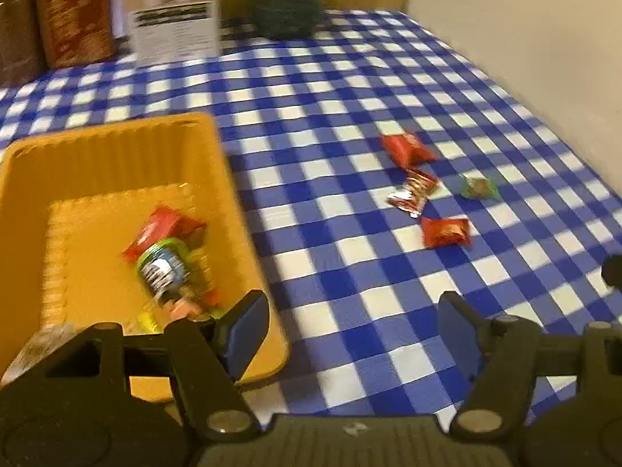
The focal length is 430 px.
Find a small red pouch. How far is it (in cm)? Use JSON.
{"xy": [444, 231], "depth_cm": 37.2}
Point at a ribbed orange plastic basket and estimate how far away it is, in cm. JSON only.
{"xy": [75, 195], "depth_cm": 35.5}
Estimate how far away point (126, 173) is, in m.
0.372
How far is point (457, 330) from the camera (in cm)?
11.3
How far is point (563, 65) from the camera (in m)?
0.518
